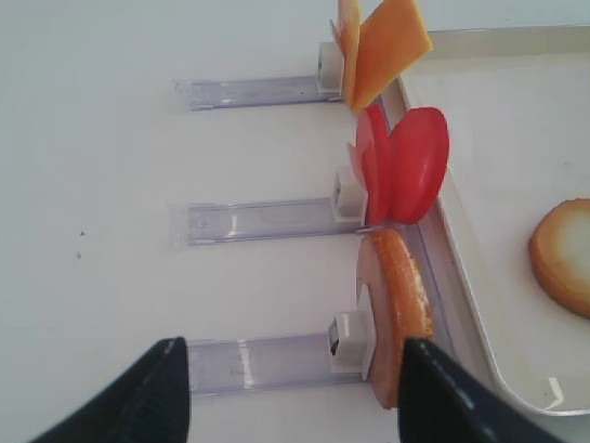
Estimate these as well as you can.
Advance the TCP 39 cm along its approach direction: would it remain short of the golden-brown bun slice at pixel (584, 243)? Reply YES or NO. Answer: NO.
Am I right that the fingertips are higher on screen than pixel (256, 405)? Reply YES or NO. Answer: YES.
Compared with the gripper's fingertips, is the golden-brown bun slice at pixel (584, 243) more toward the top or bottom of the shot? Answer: The golden-brown bun slice at pixel (584, 243) is nearer the top of the shot than the gripper's fingertips.
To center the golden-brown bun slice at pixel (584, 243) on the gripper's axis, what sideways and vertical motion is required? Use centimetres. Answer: Shift 20.4 cm to the right and 6.9 cm down.
